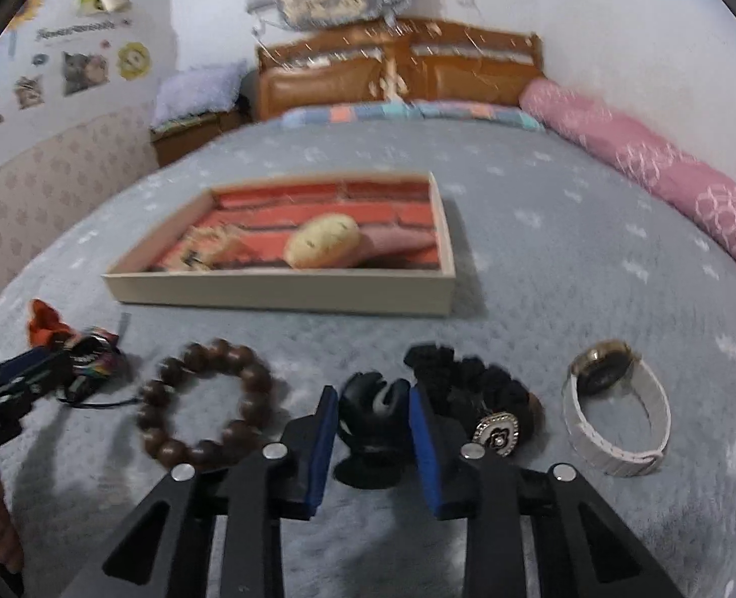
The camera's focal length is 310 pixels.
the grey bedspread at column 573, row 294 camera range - 21.5 cm
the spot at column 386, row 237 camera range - 25.8 cm
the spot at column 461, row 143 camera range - 72.8 cm
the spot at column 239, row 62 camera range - 146.0 cm
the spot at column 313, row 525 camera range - 10.8 cm
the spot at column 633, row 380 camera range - 13.0 cm
